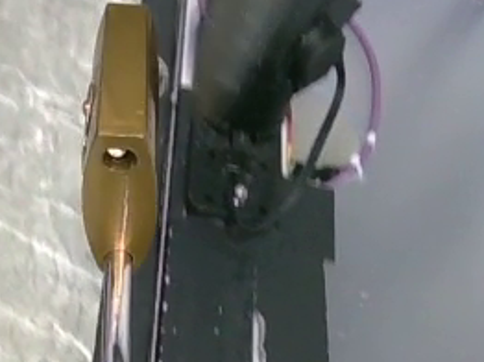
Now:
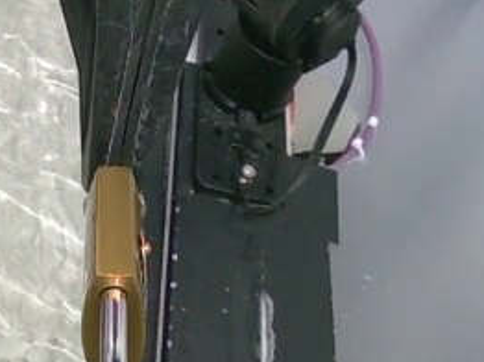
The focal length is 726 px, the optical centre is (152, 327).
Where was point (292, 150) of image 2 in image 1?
[288, 170]
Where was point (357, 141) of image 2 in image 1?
[355, 158]
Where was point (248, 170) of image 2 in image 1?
[241, 191]
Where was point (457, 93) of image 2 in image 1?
[461, 105]
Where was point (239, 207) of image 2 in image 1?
[232, 228]
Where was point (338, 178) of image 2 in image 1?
[335, 196]
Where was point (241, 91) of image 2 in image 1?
[235, 112]
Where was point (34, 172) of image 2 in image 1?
[28, 199]
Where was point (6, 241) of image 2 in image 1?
[0, 267]
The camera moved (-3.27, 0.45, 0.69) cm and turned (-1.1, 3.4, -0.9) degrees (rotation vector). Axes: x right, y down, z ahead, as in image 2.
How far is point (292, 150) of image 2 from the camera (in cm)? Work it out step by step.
In image 1: (288, 170)
Lens distortion: small
Corrected for the turn = (288, 170) rotated by (1.1, -3.4, 0.9) degrees = (247, 159)
Parallax in x = 247 − 292 = -45 px
Pixels from centre = 247 − 152 = 95 px
Depth = (focal length × move right − pixels from centre × move ahead) ÷ parallax = (726 × (-3.27) − 95 × 0.69) ÷ (-45) = (-2374.02 − 65.55) ÷ (-45) = -2439.57 ÷ (-45) = 54.2 cm
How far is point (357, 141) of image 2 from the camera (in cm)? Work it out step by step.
In image 1: (355, 158)
Lens distortion: small
Corrected for the turn = (355, 158) rotated by (1.1, -3.4, 0.9) degrees = (313, 149)
Parallax in x = 313 − 357 = -44 px
Pixels from centre = 313 − 152 = 161 px
Depth = (focal length × move right − pixels from centre × move ahead) ÷ parallax = (726 × (-3.27) − 161 × 0.69) ÷ (-44) = (-2374.02 − 111.09) ÷ (-44) = -2485.11 ÷ (-44) = 56.5 cm
